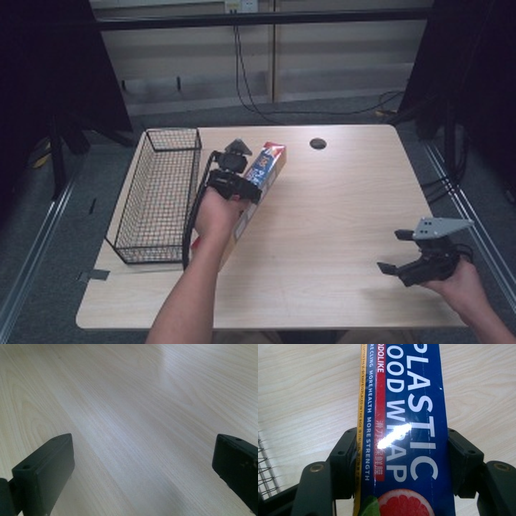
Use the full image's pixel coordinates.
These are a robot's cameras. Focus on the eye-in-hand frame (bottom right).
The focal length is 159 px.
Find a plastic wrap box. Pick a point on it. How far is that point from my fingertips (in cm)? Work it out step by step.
Where the fingertips would meet: at (397, 439), depth ~ 11.4 cm
Plastic wrap box: at (404, 431), depth ~ 8.6 cm
Ahead = object depth - fingertip depth = 8.6 - 11.4 = -2.8 cm
Right of the fingertips ~ 0.2 cm
Down from the fingertips ~ -0.6 cm
Straight-line distance = sqrt(ahead**2 + right**2 + down**2) = sqrt((-2.8)**2 + 0.2**2 + (-0.6)**2) = 2.9 cm
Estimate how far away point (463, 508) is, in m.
0.224
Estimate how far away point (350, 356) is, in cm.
23.8
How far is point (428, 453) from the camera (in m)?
0.084
